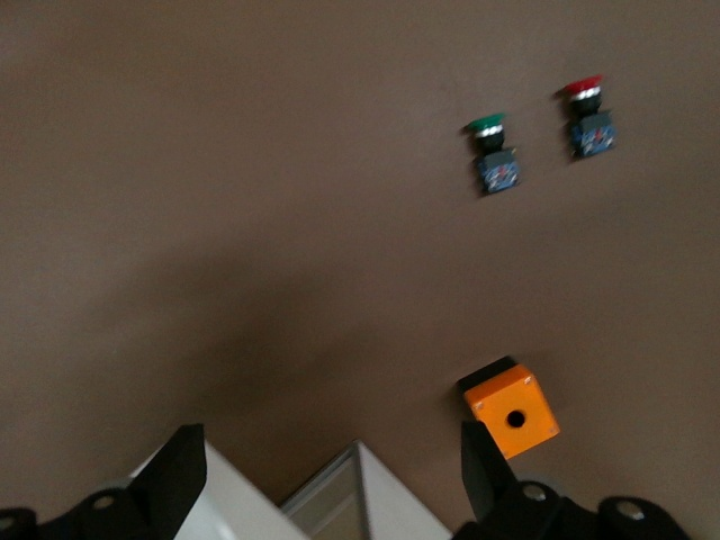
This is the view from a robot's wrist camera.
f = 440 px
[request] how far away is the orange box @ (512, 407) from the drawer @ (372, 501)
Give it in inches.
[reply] Roughly 7.0 inches in a straight line.
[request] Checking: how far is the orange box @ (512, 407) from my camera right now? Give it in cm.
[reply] About 47.0 centimeters.
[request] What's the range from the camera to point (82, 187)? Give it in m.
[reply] Maybe 0.472 meters.
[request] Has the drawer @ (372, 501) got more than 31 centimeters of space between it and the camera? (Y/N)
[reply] Y.
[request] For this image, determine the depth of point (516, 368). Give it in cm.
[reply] Approximately 49.0 centimeters.
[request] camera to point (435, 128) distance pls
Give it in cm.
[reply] It's roughly 47.9 centimeters from the lens.
